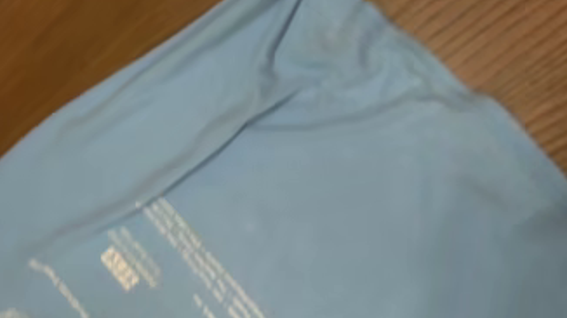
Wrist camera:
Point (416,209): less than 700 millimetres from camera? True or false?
true
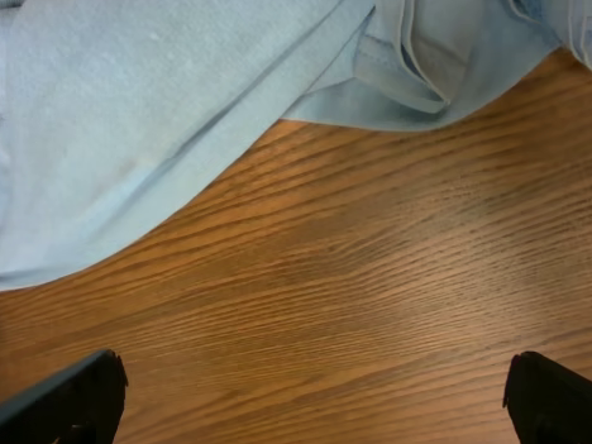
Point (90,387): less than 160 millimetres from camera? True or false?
true
